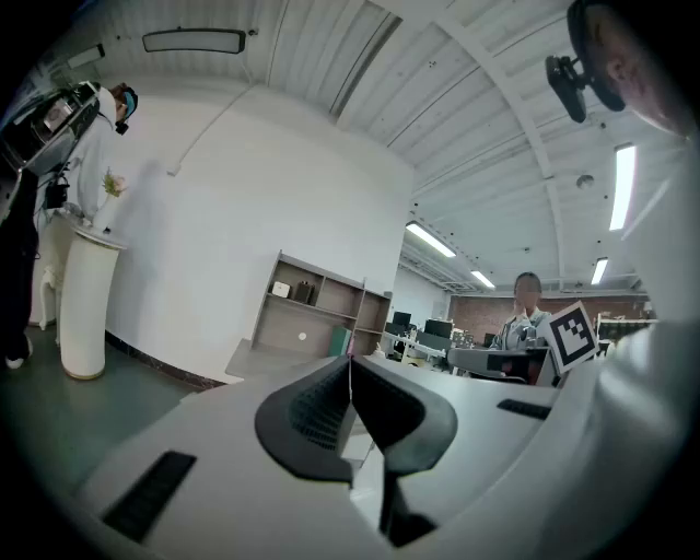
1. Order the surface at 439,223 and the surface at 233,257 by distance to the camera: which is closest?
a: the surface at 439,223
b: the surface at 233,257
b: the surface at 233,257
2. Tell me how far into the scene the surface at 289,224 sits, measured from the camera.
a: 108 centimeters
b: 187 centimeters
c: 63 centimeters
a: 108 centimeters
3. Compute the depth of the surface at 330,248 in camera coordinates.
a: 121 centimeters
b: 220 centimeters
a: 121 centimeters
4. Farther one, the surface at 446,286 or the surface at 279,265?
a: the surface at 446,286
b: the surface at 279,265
a: the surface at 446,286
